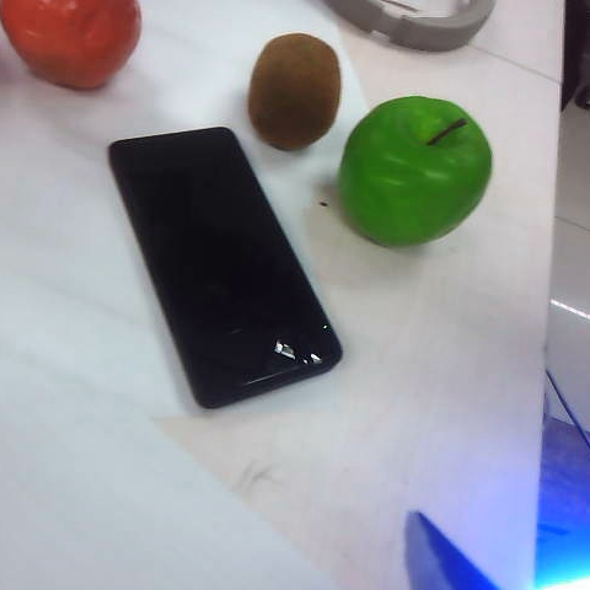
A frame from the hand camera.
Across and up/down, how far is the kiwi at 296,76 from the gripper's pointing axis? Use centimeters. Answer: right: 3.8 centimeters / up: 3.3 centimeters
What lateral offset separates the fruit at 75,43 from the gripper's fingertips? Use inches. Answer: left: 3.3 inches
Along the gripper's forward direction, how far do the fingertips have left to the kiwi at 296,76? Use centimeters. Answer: 28.2 centimeters
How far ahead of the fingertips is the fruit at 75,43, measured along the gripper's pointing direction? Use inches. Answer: 10.6 inches
